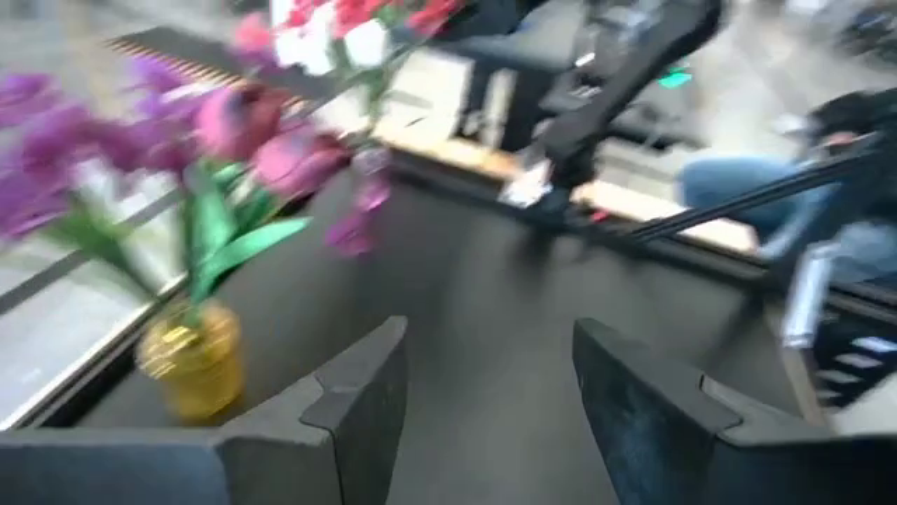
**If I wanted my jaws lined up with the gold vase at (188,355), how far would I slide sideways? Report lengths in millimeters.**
Left by 228mm.

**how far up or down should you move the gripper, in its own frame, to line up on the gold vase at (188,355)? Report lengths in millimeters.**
Down by 147mm.

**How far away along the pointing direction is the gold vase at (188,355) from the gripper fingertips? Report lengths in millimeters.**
223mm.

